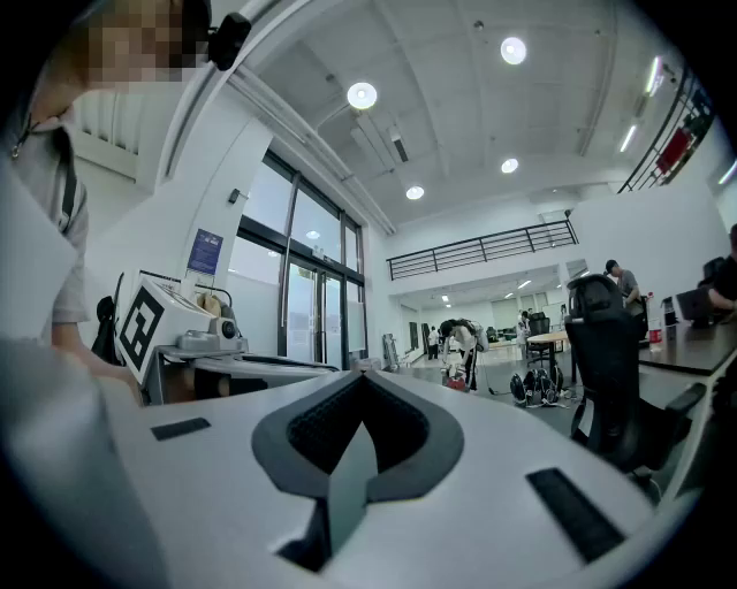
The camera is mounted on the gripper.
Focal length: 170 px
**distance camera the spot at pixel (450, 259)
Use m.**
5.10 m or so.

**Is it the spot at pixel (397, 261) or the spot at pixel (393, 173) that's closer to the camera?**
Going with the spot at pixel (393, 173).

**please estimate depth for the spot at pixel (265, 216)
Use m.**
Depth: 2.51 m.

